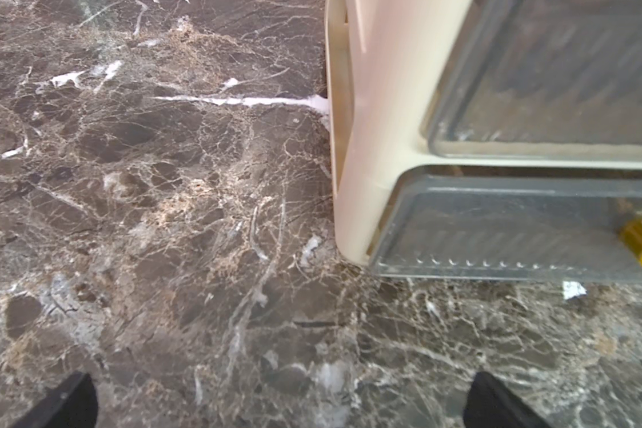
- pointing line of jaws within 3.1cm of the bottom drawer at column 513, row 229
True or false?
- false
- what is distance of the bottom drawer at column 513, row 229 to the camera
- 12.2cm
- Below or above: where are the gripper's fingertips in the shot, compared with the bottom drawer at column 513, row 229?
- below
